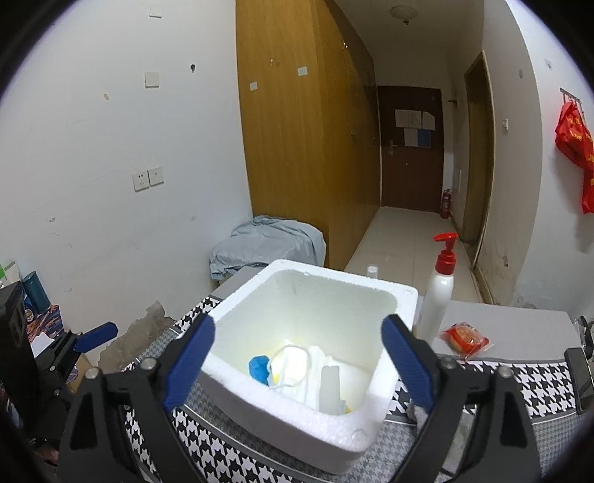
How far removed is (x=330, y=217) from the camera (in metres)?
1.462

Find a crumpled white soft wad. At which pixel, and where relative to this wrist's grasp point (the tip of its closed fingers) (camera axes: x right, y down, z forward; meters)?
[308,366], offset (0.015, 0.124, 0.165)

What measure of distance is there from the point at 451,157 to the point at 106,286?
13.503 feet

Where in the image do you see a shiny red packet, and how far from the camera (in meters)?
[464,336], 0.288 meters

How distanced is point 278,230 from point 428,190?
2.903 metres

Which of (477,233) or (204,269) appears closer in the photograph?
(204,269)

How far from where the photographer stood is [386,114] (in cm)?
290.2

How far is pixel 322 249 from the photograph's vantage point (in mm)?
1430

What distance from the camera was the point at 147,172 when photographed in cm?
86.9

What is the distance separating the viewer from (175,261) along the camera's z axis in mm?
1113

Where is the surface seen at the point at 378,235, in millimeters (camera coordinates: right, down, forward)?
(948, -201, 2562)

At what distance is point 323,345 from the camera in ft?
0.996

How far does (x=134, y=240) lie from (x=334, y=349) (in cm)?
102.5

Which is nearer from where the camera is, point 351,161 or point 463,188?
point 351,161

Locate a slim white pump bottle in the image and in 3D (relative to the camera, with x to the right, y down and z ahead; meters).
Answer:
[438, 297], at (0.183, 0.058, 0.250)

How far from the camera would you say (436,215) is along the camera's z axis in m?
3.108

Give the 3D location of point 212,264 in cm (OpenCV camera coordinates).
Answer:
(-50.1, 7.0, 128.0)

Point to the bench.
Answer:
(547,390)

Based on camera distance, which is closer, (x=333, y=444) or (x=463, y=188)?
(x=333, y=444)

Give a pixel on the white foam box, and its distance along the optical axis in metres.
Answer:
[282,420], 0.111 metres

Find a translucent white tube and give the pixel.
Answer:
(330, 386)

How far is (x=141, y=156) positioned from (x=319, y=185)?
1.011 m

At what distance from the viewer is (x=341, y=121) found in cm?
143.5
